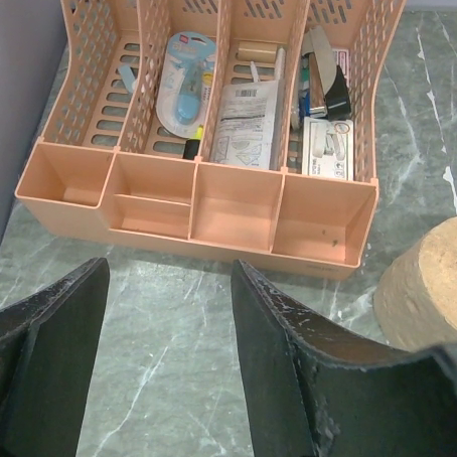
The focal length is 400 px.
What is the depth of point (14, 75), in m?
0.474
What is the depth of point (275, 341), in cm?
7.6
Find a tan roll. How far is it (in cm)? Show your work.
Location: (249, 51)
Endpoints: (238, 50), (276, 54)
Size in the image = √((276 − 238)² + (54 − 50)²) = 38 px
Real size ≈ 5.0 cm
Distance from the camera = focal length × real size / size in the image = 400 × 5.0 / 38 = 52.6 cm
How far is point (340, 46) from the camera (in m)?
0.512
